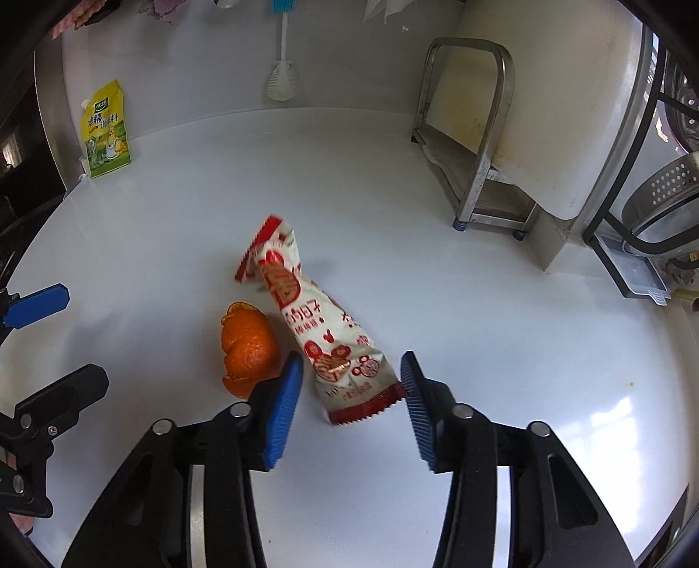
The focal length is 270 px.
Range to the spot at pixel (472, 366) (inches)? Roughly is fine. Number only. 6
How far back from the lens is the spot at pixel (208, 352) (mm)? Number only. 140
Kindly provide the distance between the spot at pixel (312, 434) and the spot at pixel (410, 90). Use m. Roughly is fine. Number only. 0.41
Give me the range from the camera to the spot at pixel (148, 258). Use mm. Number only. 180
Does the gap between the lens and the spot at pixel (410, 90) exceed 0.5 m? No.
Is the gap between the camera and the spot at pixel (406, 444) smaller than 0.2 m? Yes.
